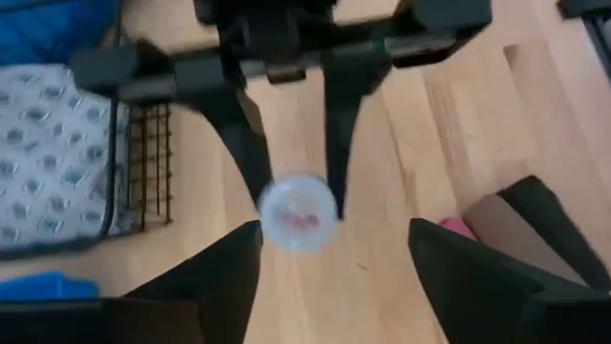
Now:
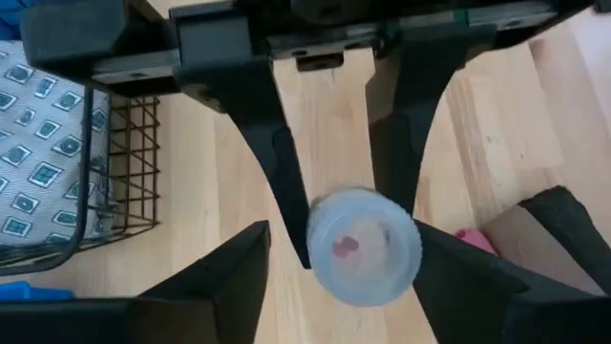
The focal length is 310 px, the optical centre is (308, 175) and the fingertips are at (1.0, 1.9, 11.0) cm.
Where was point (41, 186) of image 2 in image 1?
[71, 188]
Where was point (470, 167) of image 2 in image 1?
[451, 161]
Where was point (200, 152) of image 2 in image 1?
[207, 157]
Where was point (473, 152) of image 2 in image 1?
[454, 148]
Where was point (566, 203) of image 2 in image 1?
[538, 190]
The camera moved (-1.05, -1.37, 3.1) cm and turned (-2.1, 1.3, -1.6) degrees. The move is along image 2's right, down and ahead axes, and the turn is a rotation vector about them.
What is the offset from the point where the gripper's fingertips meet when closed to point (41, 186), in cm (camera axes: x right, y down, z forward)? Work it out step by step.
Match in image 1: (71, 188)
Lens distortion: small
Without the rotation = (71, 188) rotated by (2.1, -1.3, 1.6) degrees = (60, 170)
Disparity in x = 60 - 41 = 19 px
Pixels from centre = 60 - 308 = -248 px
Depth = (focal length * move right - pixels from centre * move ahead) / disparity = (310 * (-1.05) - (-248) * 3.1) / 19 = (-325.5 - (-768.8)) / 19 = 443.3 / 19 = 23.3 cm
Right of the camera: about -20.3 cm
Down from the camera: about 0.9 cm
From the fingertips = (right, down, depth) - fingertips = (-20.3, 0.9, 23.3) - (1.0, 1.9, 11.0) = (-21.3, -1.0, 12.3) cm
Is that point where the fingertips would close? no
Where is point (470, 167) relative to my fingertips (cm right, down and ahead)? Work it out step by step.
Match in image 1: (451, 161)
Lens distortion: small
Without the rotation = (451, 161) rotated by (2.1, -1.3, 1.6) degrees = (443, 154)
Disparity in x = 443 - 470 = -27 px
Pixels from centre = 443 - 308 = 135 px
Depth = (focal length * move right - pixels from centre * move ahead) / disparity = (310 * (-1.05) - 135 * 3.1) / (-27) = (-325.5 - 418.5) / (-27) = -744 / (-27) = 27.6 cm
Right of the camera = (x - centre x) * depth / focal length = (470 - 308) * 27.6 / 310 = 14.4 cm
Down from the camera = (y - centre y) * depth / focal length = (167 - 175) * 27.6 / 310 = -0.7 cm
From the fingertips = (right, down, depth) - fingertips = (14.4, -0.7, 27.6) - (1.0, 1.9, 11.0) = (13.4, -2.6, 16.6) cm
Is that point where the fingertips would close? no
